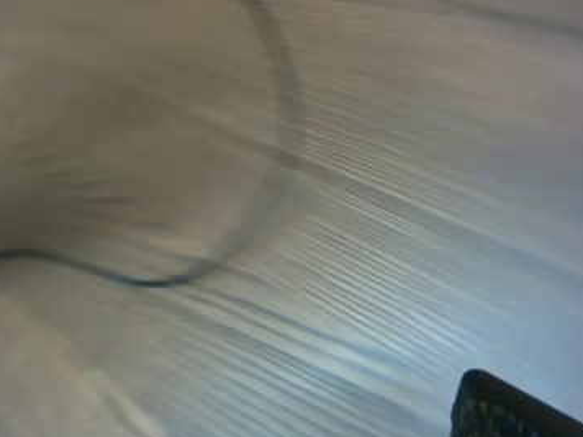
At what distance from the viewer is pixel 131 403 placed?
0.36 metres

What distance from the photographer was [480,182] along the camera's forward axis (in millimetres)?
374

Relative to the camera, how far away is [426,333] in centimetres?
34.5

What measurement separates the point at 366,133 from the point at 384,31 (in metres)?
0.09

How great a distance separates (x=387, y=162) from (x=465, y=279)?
94 millimetres

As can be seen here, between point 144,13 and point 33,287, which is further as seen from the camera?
point 144,13

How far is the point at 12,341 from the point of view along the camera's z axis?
39.1 centimetres

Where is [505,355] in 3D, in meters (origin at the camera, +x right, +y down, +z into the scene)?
(0.120, 0.079, 0.334)

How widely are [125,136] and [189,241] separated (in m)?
0.12

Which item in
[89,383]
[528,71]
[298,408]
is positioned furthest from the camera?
[528,71]

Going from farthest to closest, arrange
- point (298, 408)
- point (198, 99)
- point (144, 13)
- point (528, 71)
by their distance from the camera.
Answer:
point (144, 13)
point (198, 99)
point (528, 71)
point (298, 408)

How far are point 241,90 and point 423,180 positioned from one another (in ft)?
0.53

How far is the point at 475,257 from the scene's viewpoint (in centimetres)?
35.7

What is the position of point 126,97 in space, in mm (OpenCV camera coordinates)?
(-148, -109, 458)

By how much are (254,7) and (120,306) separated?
11.17 inches

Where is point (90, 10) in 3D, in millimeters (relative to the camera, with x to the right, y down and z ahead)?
(-204, -213, 509)

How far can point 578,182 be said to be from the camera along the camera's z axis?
0.36m

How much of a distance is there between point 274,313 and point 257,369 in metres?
0.04

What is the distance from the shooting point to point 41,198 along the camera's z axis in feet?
1.43

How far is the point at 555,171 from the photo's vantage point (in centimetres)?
36.9

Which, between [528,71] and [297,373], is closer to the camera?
[297,373]

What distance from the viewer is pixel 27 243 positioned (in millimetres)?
422
